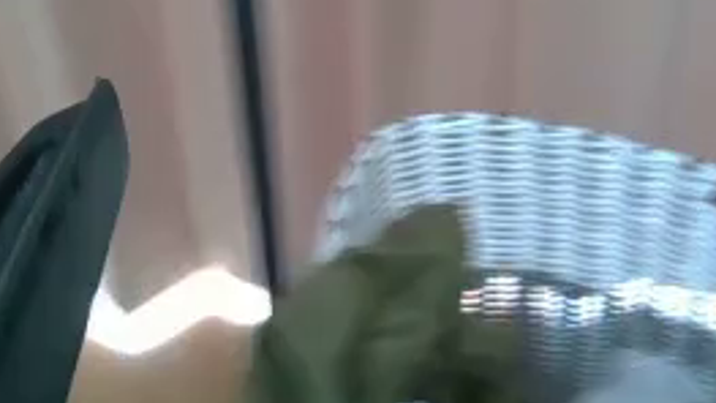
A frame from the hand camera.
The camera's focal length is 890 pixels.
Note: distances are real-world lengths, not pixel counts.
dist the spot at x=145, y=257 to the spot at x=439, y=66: 42 cm
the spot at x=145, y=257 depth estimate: 108 cm
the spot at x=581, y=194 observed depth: 67 cm
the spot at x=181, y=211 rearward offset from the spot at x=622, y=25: 15 cm
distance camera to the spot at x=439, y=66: 96 cm
